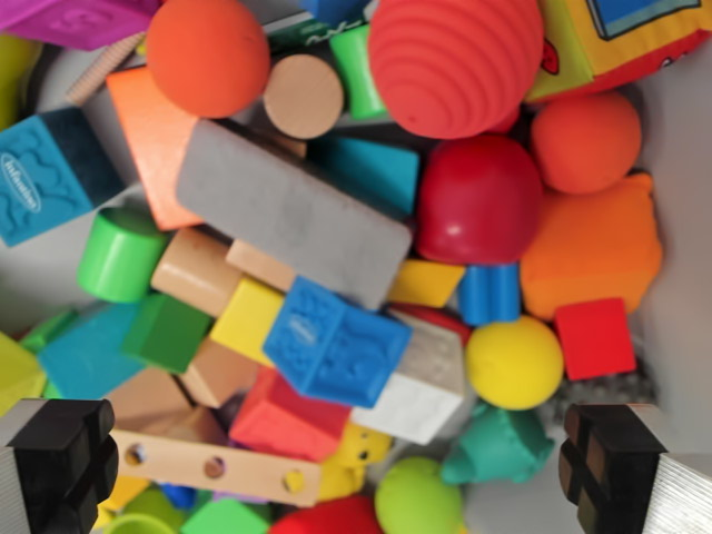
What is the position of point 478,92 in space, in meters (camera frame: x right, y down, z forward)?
(0.049, -0.075, 0.242)

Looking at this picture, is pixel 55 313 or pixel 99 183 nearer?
pixel 99 183

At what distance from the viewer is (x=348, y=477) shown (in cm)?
40.6

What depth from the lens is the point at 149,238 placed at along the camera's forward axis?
332 millimetres

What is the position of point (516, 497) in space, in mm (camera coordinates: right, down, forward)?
(113, 169, 419)

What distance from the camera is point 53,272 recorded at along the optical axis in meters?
0.372

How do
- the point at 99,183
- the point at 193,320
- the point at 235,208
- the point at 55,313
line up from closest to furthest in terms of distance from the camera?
the point at 235,208
the point at 99,183
the point at 193,320
the point at 55,313

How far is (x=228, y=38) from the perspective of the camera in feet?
0.867

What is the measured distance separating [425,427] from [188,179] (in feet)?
0.680

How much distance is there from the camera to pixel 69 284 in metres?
0.375

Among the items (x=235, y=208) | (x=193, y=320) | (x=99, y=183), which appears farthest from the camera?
(x=193, y=320)

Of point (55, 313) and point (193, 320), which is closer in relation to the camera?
point (193, 320)

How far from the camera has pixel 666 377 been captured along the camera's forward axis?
1.194 ft

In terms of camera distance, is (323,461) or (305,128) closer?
(305,128)

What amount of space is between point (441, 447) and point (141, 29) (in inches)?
13.34

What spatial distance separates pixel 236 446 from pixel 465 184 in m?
0.220

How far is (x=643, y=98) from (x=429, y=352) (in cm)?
19.5

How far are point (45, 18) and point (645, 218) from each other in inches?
13.07

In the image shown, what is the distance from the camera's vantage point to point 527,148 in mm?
348

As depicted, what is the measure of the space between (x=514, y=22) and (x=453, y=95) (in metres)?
0.037

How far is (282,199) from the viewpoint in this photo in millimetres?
291

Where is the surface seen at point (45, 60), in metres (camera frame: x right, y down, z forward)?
(-0.184, -0.120, 0.327)

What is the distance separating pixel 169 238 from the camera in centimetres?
34.6
